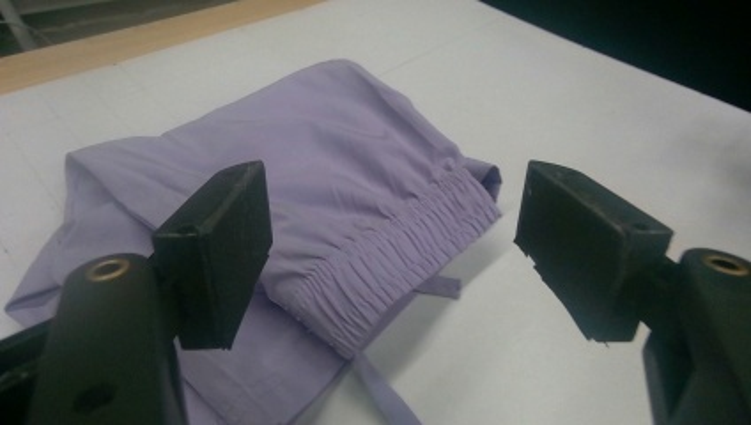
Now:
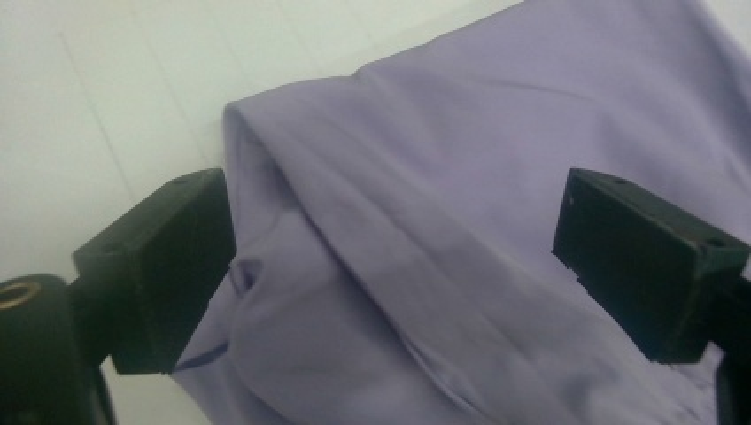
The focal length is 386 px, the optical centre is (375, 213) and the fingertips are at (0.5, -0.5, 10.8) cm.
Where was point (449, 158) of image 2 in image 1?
[219, 162]
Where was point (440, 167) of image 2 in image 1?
[214, 166]
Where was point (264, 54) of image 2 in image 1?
[97, 132]
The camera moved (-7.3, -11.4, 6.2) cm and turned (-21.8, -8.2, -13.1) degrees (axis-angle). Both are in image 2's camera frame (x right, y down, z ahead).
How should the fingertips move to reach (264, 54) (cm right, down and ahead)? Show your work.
Match in image 1: (97, 132)
Lens distortion: small
Corrected for the turn = (97, 132) rotated by (21.8, 8.2, 13.1) degrees = (174, -93)
Parallax in y = -93 - 54 = -147 px
Pixels from centre = -93 - 213 = -306 px
Depth = (focal length · move down - pixels from centre · move ahead) / parallax = (386 · (-11.4) - (-306) · 6.2) / (-147) = (-4400.4 - (-1897.2)) / (-147) = -2503.2 / (-147) = 17.0 cm
Right of the camera = (x - centre x) · depth / focal length = (264 - 375) · 17.0 / 386 = -4.9 cm
Down from the camera = (y - centre y) · depth / focal length = (54 - 213) · 17.0 / 386 = -7.0 cm
From the fingertips = (right, down, depth) - fingertips = (-4.9, -7.0, 17.0) - (0.5, -0.5, 10.8) = (-5.4, -6.5, 6.2) cm
Between the fingers? no
